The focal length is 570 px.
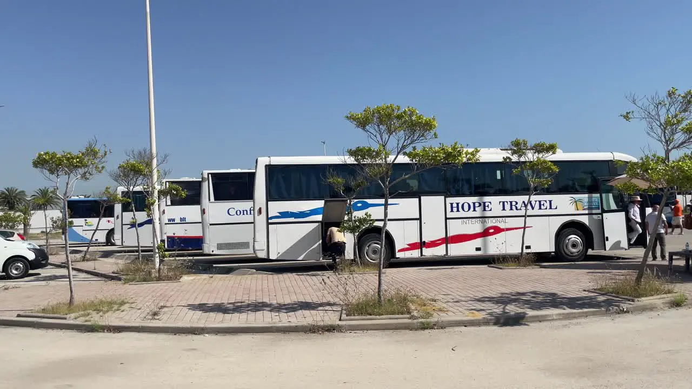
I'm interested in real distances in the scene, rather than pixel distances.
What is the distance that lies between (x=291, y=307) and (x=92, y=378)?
14.1 feet

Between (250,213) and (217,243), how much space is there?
160 cm

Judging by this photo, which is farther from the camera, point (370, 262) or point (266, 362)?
point (370, 262)

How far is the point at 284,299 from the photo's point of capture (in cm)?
1112

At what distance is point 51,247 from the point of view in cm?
3188

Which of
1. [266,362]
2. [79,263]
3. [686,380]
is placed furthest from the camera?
[79,263]

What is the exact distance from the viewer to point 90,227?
120ft

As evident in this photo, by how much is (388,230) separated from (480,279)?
4.30 meters

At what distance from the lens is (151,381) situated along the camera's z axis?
612 cm

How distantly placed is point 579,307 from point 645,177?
104 inches

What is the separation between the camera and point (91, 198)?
121 feet

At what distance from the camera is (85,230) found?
36.8m

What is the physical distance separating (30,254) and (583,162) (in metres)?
17.3

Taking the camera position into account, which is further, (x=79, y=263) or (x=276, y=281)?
(x=79, y=263)

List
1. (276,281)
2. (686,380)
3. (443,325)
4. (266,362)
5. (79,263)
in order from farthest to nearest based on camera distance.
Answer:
(79,263)
(276,281)
(443,325)
(266,362)
(686,380)

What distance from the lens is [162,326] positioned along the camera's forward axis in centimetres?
871

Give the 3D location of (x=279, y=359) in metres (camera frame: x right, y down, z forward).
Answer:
(-0.81, 2.02, 7.00)

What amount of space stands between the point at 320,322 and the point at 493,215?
10.1 metres

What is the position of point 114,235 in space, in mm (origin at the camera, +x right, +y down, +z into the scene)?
(-12218, 2153, 30156)

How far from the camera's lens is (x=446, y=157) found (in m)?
9.30

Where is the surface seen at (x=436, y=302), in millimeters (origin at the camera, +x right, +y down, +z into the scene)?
(1617, 1938, 10273)

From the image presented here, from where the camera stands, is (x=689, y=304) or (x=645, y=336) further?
(x=689, y=304)

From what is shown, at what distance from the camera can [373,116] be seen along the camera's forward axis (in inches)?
361
